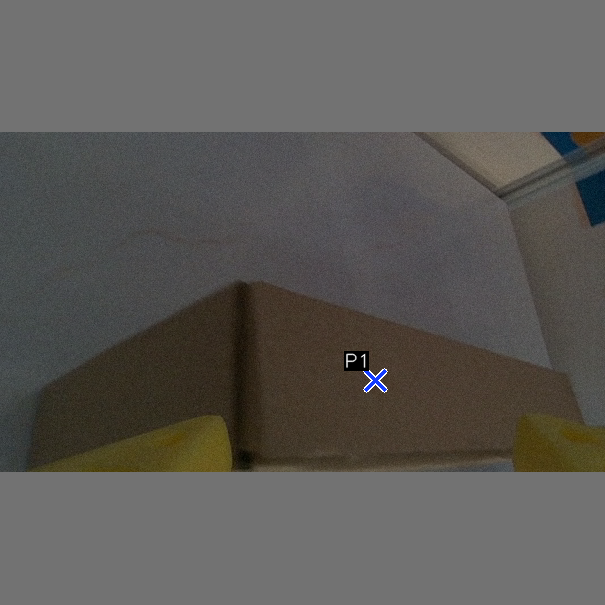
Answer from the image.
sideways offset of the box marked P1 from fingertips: 0.2 cm to the right
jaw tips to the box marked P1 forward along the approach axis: 5.2 cm
